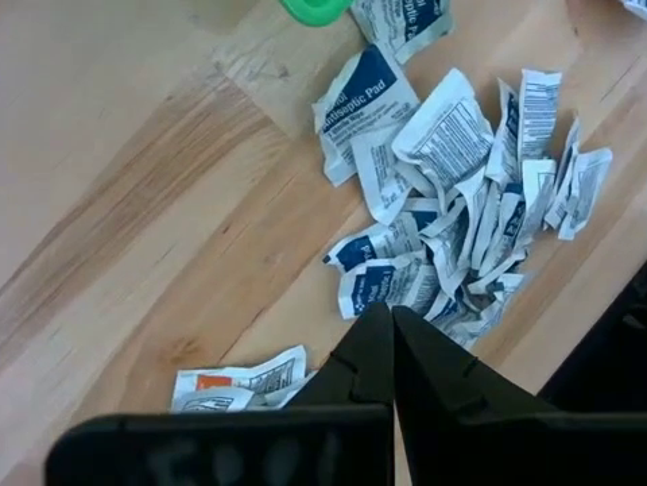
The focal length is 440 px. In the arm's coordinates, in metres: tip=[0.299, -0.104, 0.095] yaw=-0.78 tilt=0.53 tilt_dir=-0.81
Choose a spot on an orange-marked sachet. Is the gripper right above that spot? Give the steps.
Orange-marked sachet: pixel (241, 385)
Going straight down, the gripper lands at: (271, 226)
Gap right in the picture ≈ -0.019 m
Gap up in the picture ≈ -0.073 m
Picture right, in the arm's axes = (cos(yaw), sin(yaw)) = (cos(-0.78), sin(-0.78)) = (0.711, -0.703)
Picture up, in the arm's axes = (-sin(yaw), cos(yaw)) = (0.703, 0.711)
Move = gap right × picture right + gap up × picture up = -0.019 × (0.711, -0.703) + (-0.073) × (0.703, 0.711) = (-0.065, -0.039) m
New position = tip + move = (0.299, -0.104) + (-0.065, -0.039) = (0.234, -0.143) m
Distance to move = √((-0.065)² + (-0.039)²) = 0.076 m
Lined up (within 0.02 m)? 0.076 ≥ 0.02, so no
